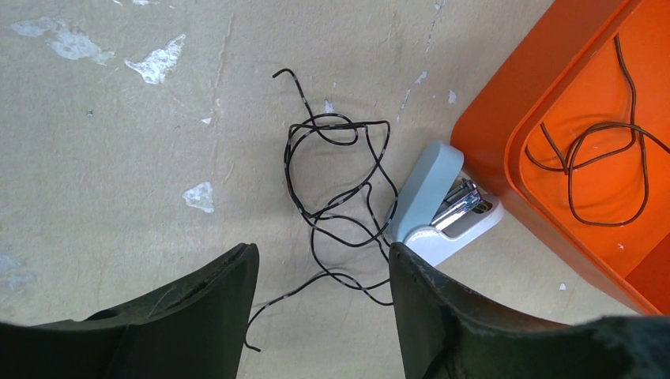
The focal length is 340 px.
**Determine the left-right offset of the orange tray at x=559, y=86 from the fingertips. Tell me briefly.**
About 10.2 centimetres right, I think.

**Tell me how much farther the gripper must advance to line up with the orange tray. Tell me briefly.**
Approx. 4.9 centimetres.

